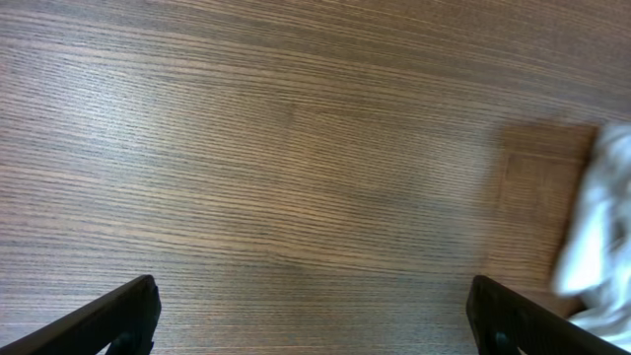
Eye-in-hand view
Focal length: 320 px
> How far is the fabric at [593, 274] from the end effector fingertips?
about 11.2 in
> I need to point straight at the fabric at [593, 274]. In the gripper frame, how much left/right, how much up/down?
right by 8.9 in; down by 4.4 in
